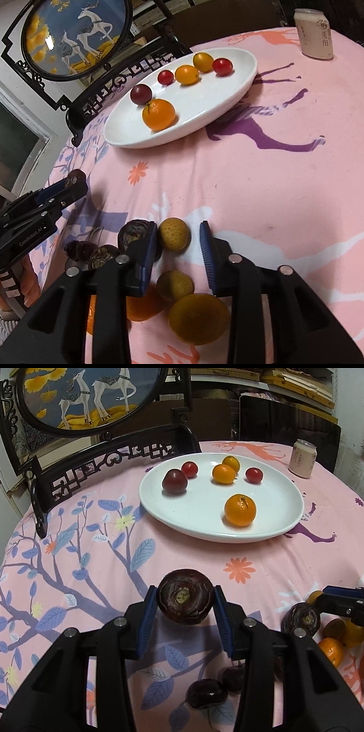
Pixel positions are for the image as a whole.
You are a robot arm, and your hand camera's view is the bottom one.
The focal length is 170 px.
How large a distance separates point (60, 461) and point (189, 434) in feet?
0.93

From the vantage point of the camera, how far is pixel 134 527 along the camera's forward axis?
23.3 centimetres

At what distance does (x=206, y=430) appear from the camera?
0.88 m

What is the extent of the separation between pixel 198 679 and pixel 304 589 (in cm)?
14.7

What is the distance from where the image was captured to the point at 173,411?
0.29m

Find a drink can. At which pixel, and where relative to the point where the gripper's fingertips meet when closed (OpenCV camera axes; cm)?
(302, 459), offset (28.5, -24.4, 16.0)

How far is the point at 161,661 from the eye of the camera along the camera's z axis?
12.6 cm

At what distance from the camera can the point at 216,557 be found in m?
0.19

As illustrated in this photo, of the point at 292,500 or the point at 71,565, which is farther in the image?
the point at 292,500

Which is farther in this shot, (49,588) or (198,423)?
(198,423)

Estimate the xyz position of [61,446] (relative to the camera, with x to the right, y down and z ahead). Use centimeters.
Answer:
(-78.3, -65.8, 75.1)

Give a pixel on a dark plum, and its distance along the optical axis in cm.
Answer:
[174, 481], 24.1 cm

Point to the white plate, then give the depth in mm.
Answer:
(212, 533), 165 mm

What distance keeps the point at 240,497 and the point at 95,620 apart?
0.21 meters

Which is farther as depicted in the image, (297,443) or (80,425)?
(297,443)

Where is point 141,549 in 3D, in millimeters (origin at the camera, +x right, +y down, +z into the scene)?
(-47, 0, 200)

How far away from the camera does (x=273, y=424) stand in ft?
5.23

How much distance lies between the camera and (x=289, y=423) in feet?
4.38

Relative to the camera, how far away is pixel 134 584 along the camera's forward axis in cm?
17.4

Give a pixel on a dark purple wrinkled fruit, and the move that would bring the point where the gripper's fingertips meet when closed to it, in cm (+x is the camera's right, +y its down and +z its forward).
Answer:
(185,606), offset (0.1, 0.5, -2.4)

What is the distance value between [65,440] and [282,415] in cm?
233.7
